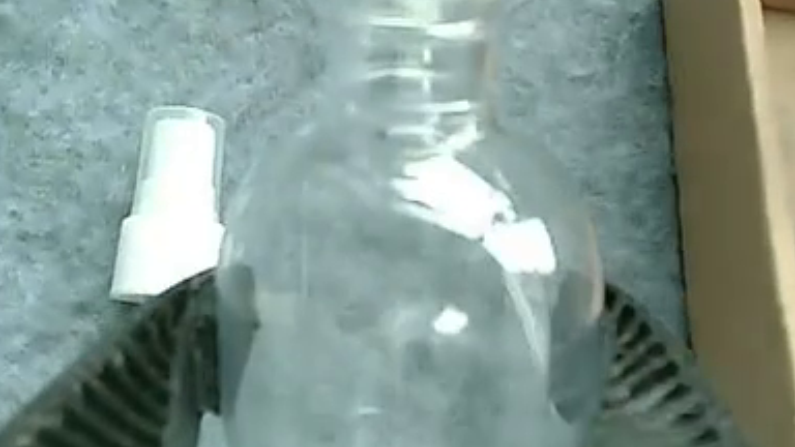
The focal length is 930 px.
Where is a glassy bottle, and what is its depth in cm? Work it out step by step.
Pixel: (410, 278)
Edge pixels: (220, 292), (601, 292)
Size in pixels = 601 - 220 = 381 px
Actual size ≈ 4.7 cm
Depth = focal length × actual size / size in pixels = 930 × 4.7 / 381 = 11.5 cm
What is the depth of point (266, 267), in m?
0.114
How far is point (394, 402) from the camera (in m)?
0.109
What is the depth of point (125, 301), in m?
0.200
